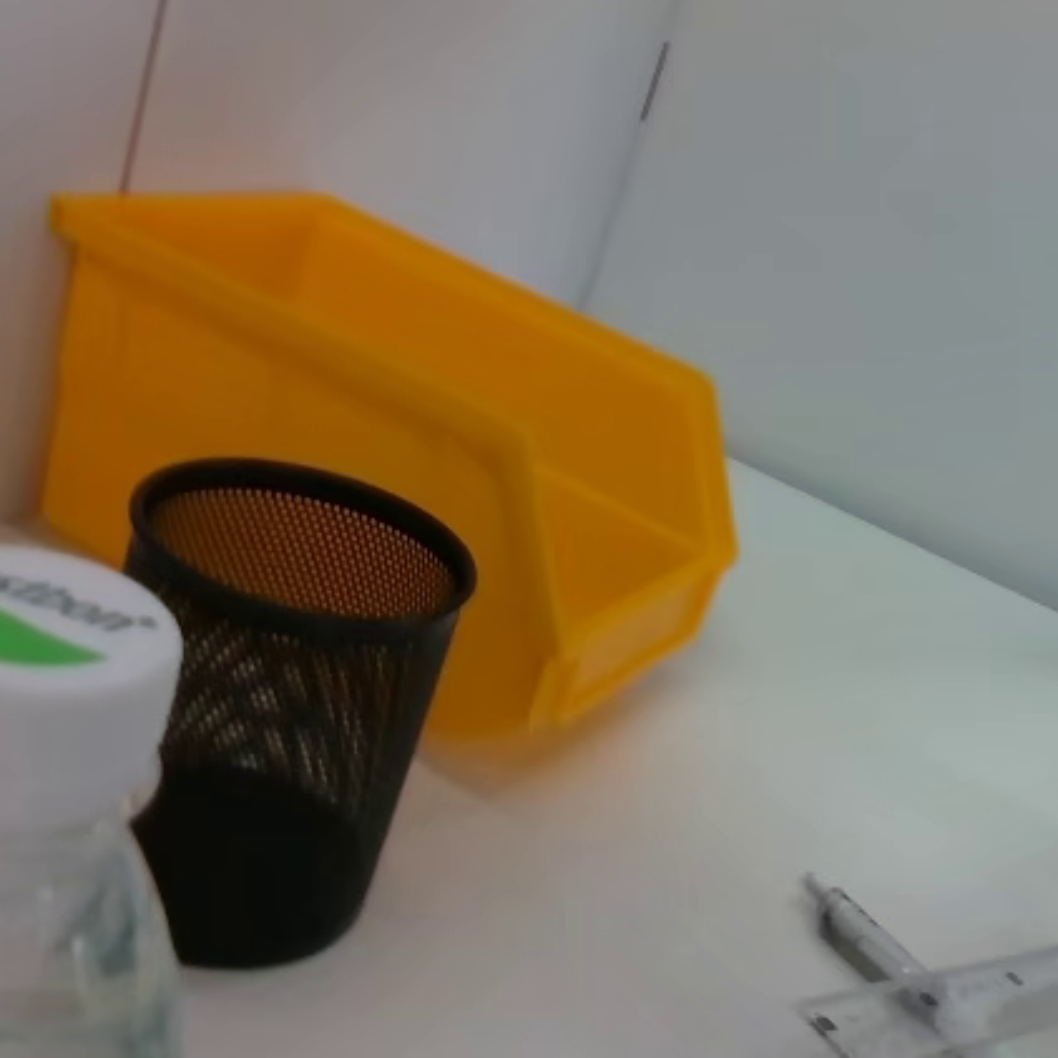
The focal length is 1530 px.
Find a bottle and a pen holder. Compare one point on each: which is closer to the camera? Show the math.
Bottle: pixel (74, 647), depth ≈ 16.1 cm
Pen holder: pixel (257, 878), depth ≈ 37.2 cm
Depths: 16.1 < 37.2
Answer: bottle
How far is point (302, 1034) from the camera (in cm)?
36.9
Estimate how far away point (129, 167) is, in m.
0.517
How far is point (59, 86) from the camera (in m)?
0.472
